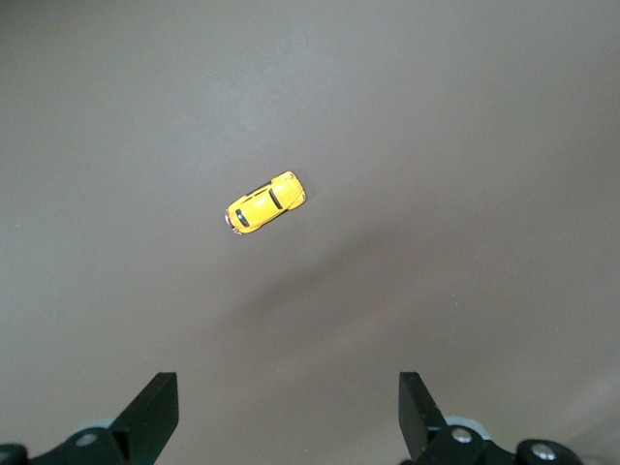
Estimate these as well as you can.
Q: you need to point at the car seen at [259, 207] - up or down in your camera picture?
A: up
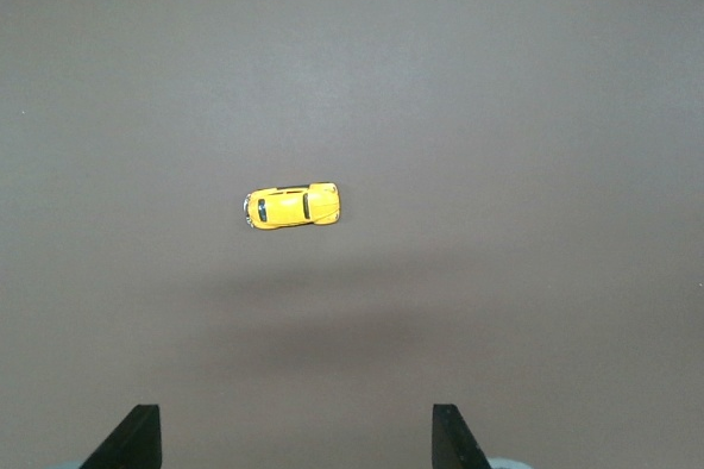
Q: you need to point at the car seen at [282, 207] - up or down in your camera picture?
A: up
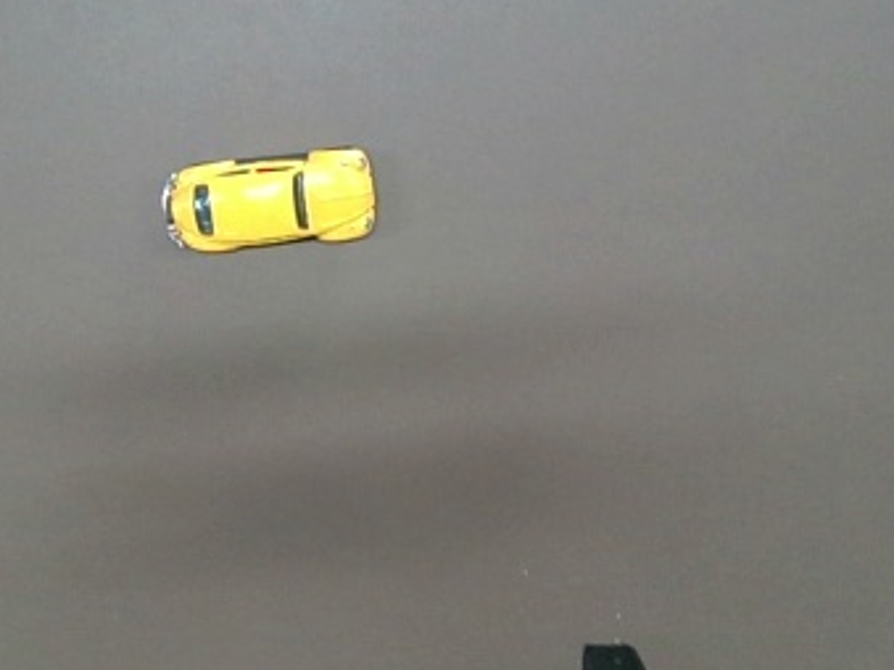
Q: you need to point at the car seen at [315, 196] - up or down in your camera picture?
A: up
